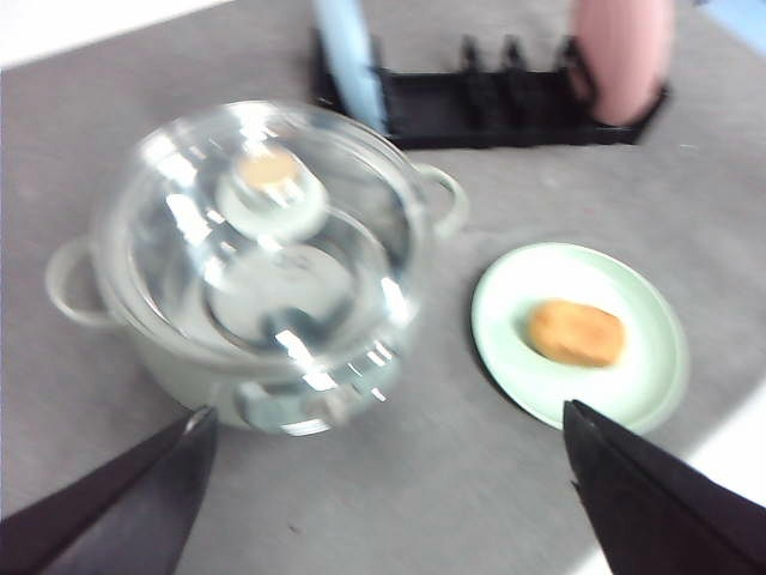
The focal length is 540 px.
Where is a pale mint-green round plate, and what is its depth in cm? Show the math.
Position in the image: (637, 392)
Opposite edges: (473, 330), (684, 343)
Size in the image = √((684 − 473)² + (343 − 330)²) = 211 px
Real size ≈ 21.7 cm
Distance = focal length × real size ÷ size in the image = 540 × 21.7 ÷ 211 = 55.5 cm
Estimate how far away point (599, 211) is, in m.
0.635
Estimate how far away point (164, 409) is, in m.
0.461
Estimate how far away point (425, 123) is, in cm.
67.0
